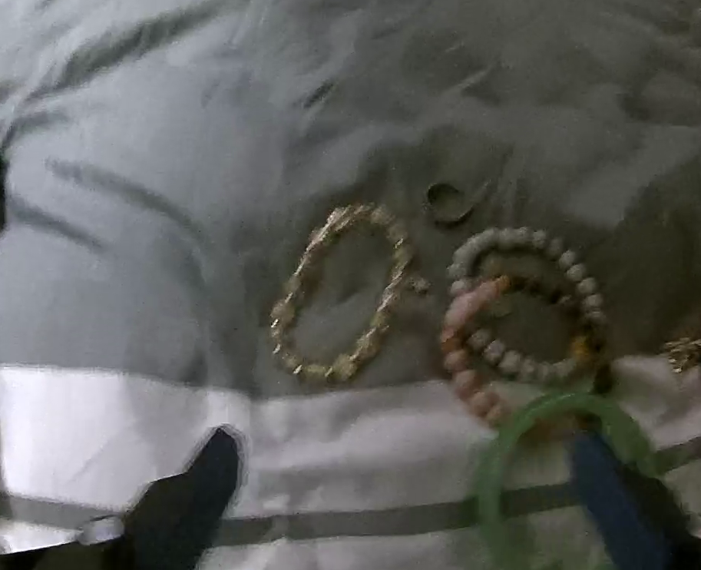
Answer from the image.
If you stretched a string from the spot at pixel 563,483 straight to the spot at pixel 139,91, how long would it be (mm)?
259

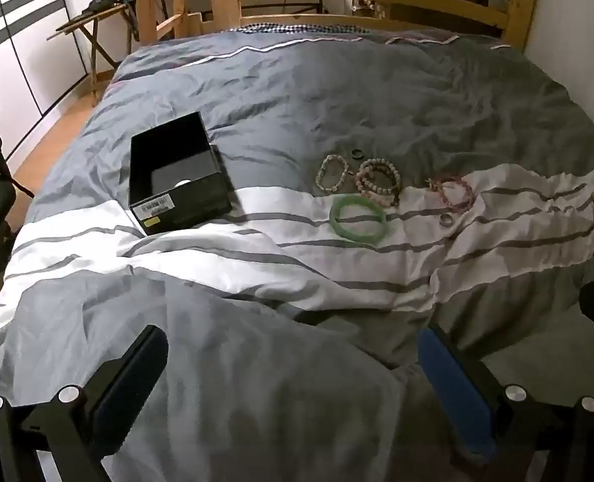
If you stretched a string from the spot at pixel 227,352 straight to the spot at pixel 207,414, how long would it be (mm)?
42

